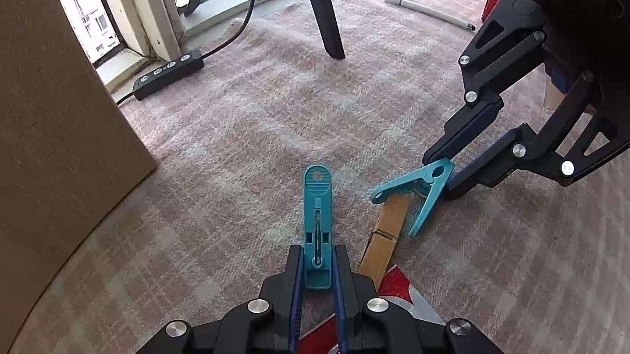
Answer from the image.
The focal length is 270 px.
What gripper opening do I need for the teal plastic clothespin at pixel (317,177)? about 0.5 inches
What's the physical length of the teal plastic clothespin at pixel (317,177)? about 2.2 inches
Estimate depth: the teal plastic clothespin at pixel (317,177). about 4.7 inches
